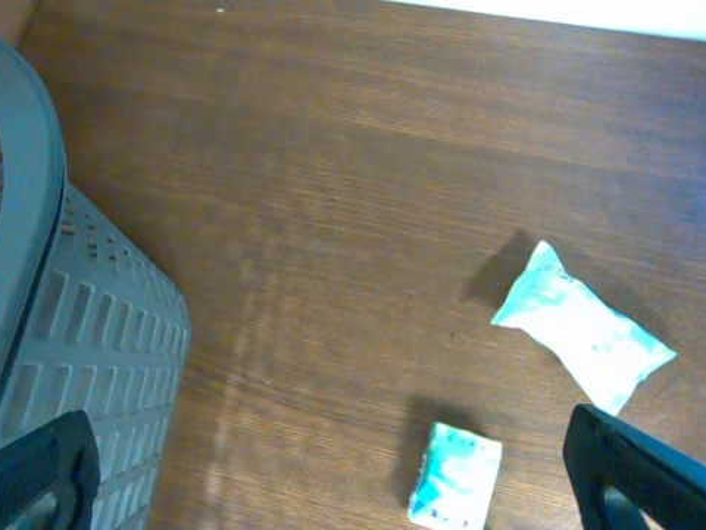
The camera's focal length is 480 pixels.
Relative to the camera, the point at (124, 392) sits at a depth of 277 mm.
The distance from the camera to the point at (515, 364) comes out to 399 mm.
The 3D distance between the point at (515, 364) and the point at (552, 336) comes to 41 mm.
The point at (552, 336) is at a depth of 375 mm.
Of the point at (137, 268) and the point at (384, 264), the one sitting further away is the point at (384, 264).
